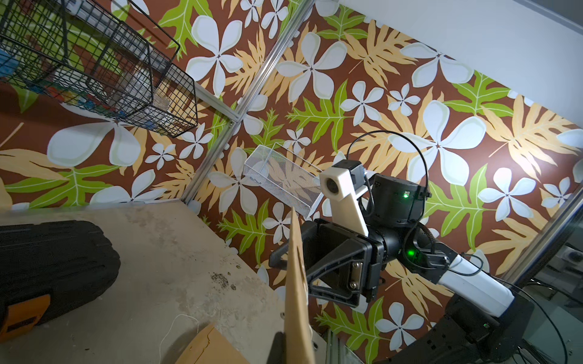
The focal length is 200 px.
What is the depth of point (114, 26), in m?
0.340
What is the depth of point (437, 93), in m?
0.636
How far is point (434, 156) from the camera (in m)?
0.631
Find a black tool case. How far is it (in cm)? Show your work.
Position in the image: (59, 259)
Edge pixels: (57, 222), (60, 315)
Apparent span = √((60 − 57)² + (315 − 222)²) = 93 px
Real span ≈ 13.6 cm
Distance from the camera = focal length × real span / apparent span = 200 × 13.6 / 93 = 29.2 cm
